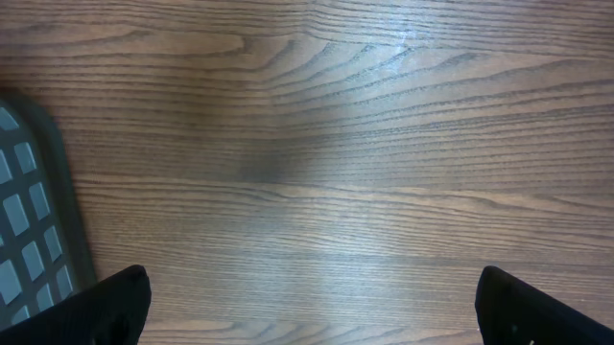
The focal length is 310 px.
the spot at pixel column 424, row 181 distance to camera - 0.29 meters
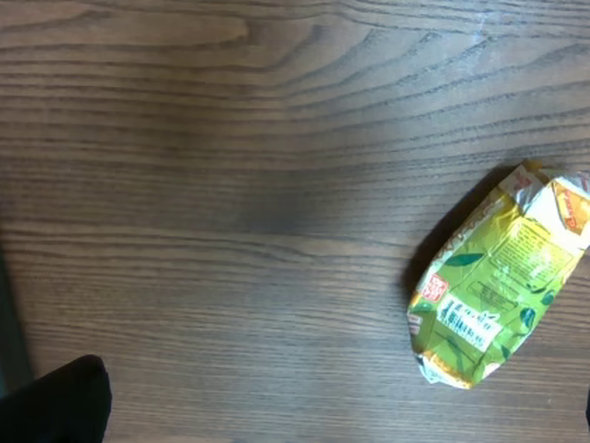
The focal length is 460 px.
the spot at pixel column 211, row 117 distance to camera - 0.27 meters
